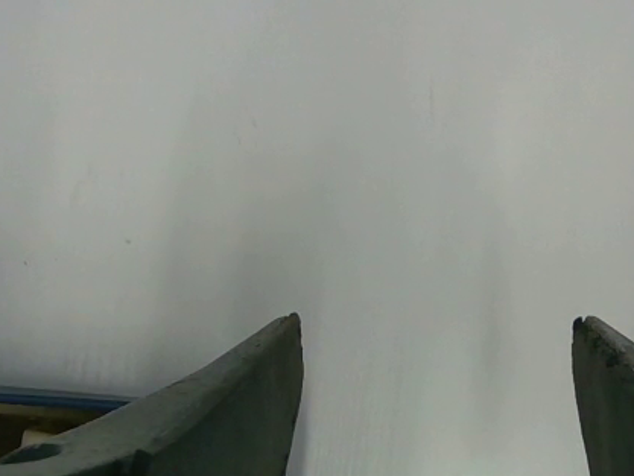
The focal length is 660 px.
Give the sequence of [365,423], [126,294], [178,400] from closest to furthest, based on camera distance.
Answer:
1. [178,400]
2. [365,423]
3. [126,294]

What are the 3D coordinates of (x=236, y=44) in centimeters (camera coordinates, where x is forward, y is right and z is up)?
(34.3, -3.8, 9.6)

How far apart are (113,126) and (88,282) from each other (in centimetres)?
7.5

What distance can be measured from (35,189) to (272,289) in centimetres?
11.9

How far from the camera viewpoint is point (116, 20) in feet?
1.149

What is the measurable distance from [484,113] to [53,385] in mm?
235

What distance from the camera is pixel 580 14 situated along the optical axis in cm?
33.6

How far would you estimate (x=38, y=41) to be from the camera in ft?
1.148

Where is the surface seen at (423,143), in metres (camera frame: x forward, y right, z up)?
(0.324, 0.053, 0.047)

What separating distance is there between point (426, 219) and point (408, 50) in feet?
0.295

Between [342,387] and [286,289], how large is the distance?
5.2 cm

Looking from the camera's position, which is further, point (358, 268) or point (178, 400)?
point (358, 268)

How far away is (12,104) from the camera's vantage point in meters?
0.343

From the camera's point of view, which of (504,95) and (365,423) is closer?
(365,423)

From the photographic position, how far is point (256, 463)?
114 millimetres

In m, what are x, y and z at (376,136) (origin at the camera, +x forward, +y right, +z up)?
(0.326, 0.030, 0.050)

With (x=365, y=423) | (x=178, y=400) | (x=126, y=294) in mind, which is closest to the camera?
(x=178, y=400)

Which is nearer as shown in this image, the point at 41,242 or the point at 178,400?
the point at 178,400

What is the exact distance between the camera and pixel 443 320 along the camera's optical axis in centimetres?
30.3

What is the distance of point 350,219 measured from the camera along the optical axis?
318 mm

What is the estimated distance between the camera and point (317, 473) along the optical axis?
292 millimetres

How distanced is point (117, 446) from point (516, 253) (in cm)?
25.6

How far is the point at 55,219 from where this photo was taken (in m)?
0.327
